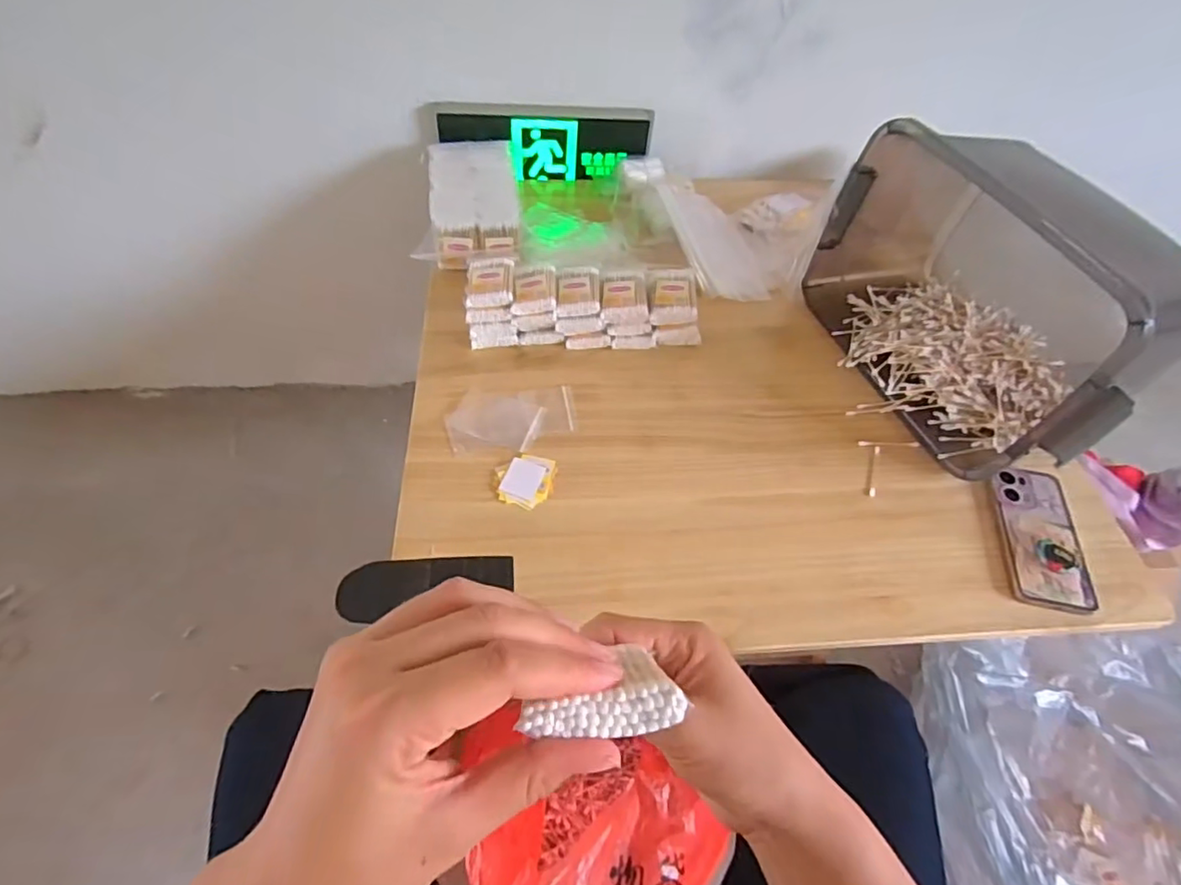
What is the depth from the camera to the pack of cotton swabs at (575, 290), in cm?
74.2
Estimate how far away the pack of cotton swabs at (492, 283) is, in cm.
73.8
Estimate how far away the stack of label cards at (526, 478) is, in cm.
63.7
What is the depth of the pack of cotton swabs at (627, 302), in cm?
74.0
